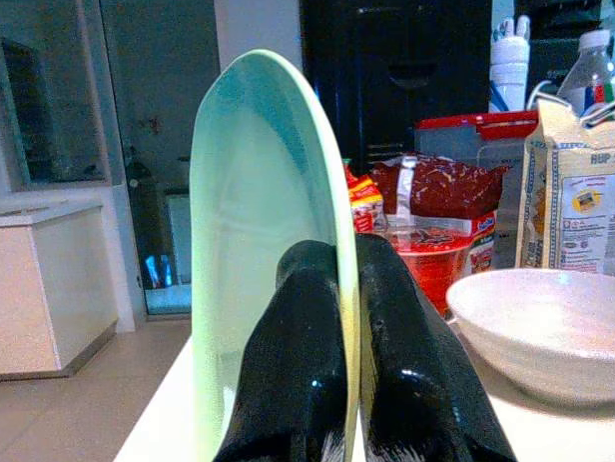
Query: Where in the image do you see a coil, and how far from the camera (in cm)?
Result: I can't answer that: there isn't a coil in the photo.
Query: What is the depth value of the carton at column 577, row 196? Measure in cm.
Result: 39.7 cm
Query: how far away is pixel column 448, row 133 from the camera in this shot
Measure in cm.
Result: 56.3 cm
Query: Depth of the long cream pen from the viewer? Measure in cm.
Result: I can't answer that: there isn't a long cream pen in the photo.
